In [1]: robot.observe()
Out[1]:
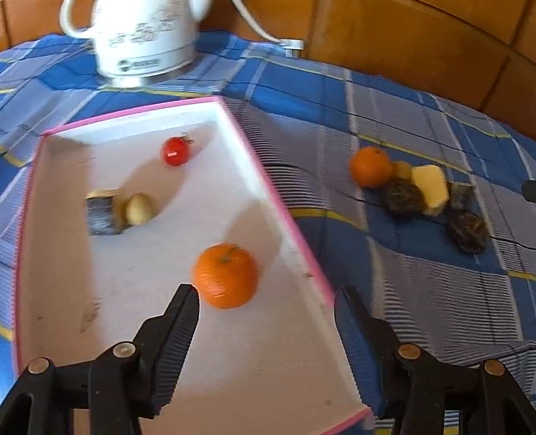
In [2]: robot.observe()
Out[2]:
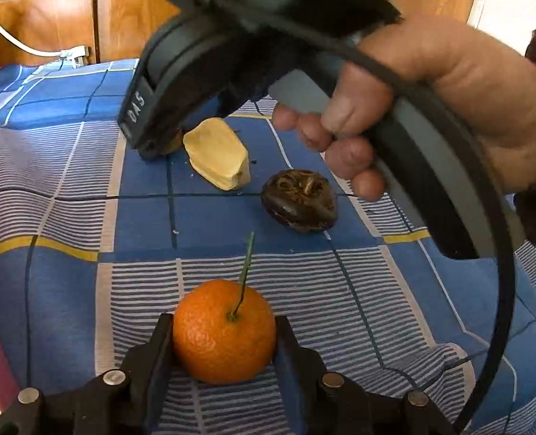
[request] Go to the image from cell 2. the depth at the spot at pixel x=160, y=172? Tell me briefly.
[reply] Looks like 19.0 centimeters.
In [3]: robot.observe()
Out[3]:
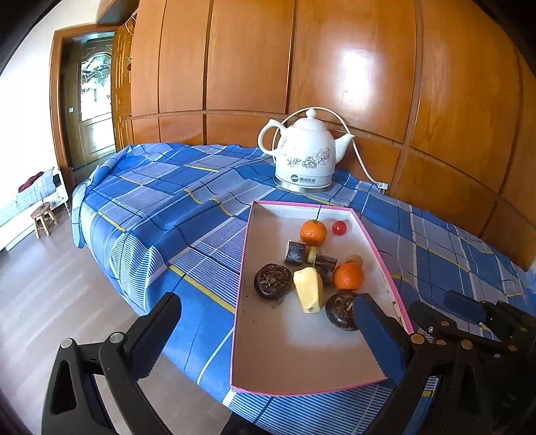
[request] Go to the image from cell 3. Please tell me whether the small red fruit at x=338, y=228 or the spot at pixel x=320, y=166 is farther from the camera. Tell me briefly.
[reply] Looks like the spot at pixel x=320, y=166.
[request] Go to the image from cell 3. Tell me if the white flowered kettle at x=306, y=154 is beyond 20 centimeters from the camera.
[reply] yes
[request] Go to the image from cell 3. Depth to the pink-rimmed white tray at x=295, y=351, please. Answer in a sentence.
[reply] The camera is 17.8 centimeters from the pink-rimmed white tray at x=295, y=351.
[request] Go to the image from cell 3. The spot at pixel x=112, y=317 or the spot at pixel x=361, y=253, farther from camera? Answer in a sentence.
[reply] The spot at pixel x=112, y=317 is further away.
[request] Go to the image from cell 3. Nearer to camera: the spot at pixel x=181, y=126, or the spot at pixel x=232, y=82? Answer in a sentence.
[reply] Pretty sure it's the spot at pixel x=232, y=82.
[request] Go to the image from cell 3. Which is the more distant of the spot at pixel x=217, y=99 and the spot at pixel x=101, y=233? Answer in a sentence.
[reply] The more distant is the spot at pixel x=217, y=99.
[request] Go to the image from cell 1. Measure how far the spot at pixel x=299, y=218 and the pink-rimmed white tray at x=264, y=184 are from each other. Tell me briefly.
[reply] 3.8 centimeters or so.
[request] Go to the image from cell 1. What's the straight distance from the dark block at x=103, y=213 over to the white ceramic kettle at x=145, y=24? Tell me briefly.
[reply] ~25.8 centimeters
